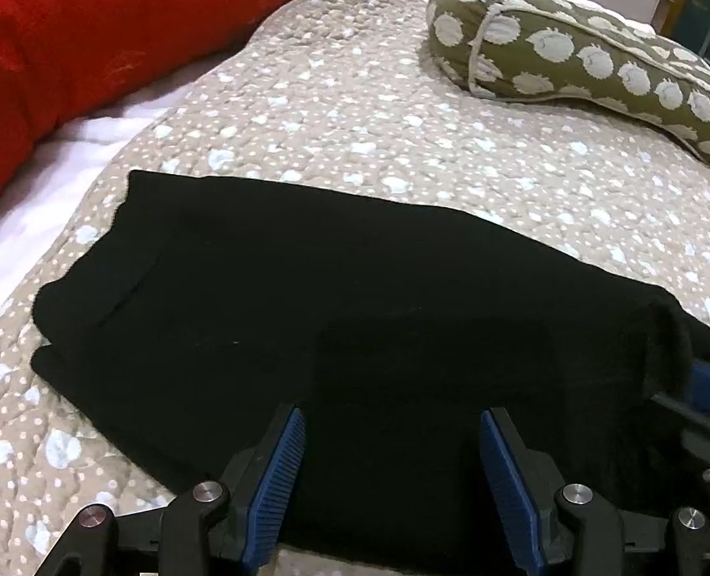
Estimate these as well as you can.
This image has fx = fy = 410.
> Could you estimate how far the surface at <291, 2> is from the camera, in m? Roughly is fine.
0.38
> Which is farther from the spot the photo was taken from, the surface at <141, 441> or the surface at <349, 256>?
surface at <349, 256>
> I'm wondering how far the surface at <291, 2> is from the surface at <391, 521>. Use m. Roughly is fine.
0.49
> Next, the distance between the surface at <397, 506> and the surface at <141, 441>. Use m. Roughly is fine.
0.09
